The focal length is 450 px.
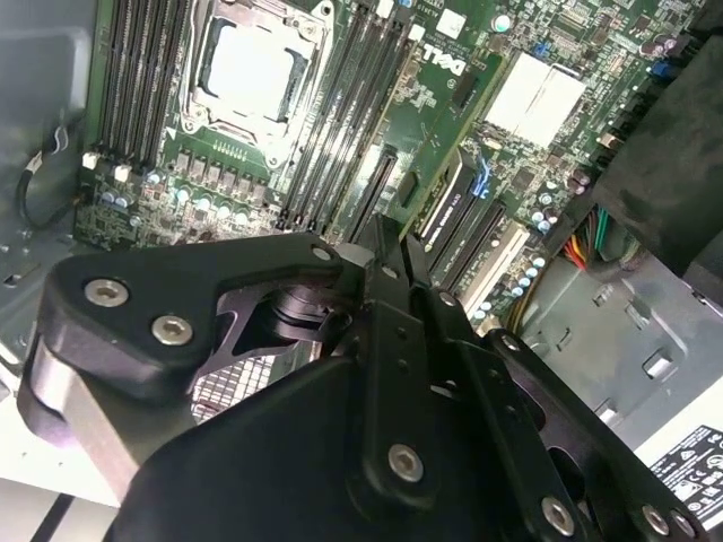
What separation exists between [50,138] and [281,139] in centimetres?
13.4

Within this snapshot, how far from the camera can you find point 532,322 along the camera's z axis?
32.3cm

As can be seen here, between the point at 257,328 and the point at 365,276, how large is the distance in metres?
0.033

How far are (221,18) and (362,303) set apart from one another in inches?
8.42

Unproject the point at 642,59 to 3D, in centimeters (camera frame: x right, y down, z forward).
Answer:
(16.2, -12.0, 25.3)

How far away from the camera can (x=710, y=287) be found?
18.4cm

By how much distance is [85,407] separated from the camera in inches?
2.64

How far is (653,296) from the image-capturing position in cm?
23.0

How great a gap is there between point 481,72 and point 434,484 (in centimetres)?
25.0

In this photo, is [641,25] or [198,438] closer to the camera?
[198,438]

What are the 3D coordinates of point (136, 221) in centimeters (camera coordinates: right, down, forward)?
(-15.8, -3.3, 31.5)

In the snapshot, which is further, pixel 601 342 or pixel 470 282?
pixel 470 282

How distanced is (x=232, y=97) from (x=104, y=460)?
240 mm

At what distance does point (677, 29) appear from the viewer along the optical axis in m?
0.245

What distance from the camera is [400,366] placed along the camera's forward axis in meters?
0.084

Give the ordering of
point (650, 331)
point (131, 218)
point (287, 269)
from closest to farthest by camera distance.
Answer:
point (287, 269)
point (650, 331)
point (131, 218)

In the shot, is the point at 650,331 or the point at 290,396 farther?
the point at 650,331

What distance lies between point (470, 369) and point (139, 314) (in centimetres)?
6.3

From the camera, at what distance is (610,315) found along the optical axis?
0.255 metres

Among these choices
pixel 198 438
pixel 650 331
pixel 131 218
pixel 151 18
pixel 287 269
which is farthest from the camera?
pixel 131 218

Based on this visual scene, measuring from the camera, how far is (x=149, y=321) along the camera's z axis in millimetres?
70

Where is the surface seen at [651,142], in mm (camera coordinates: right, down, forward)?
(155, -67, 235)

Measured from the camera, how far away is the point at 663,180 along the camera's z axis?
8.58 inches
